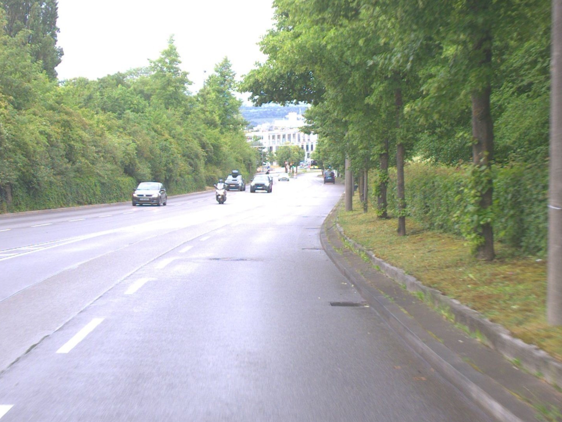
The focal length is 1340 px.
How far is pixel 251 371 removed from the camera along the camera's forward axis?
11051 millimetres

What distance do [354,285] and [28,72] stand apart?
49.5 metres

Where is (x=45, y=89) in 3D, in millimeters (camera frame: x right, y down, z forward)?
(-11735, -6002, 66496)

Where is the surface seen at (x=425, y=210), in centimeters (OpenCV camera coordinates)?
(345, -1, 3203)

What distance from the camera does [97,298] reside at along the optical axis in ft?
58.1

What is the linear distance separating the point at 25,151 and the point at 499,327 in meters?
48.0

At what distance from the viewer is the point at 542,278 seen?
15.3m

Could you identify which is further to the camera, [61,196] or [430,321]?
[61,196]

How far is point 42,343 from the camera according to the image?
1290cm

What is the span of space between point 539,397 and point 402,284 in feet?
31.4

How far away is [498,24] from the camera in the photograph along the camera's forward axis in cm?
1603

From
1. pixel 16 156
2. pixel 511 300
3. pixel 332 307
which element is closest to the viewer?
pixel 511 300

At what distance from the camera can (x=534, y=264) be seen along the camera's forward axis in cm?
1655

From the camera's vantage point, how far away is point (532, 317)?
38.8ft

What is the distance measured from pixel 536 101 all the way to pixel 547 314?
2153cm

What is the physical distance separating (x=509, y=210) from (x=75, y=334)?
7.03 m

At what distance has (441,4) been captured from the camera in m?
17.1

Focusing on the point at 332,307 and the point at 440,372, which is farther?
the point at 332,307

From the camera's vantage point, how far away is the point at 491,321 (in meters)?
12.1

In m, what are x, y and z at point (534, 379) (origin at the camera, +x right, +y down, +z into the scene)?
(1.80, 1.18, 9.52)

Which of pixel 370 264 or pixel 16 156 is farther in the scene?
pixel 16 156

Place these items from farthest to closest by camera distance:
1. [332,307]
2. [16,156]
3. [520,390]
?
[16,156] → [332,307] → [520,390]

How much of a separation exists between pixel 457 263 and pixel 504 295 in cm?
441
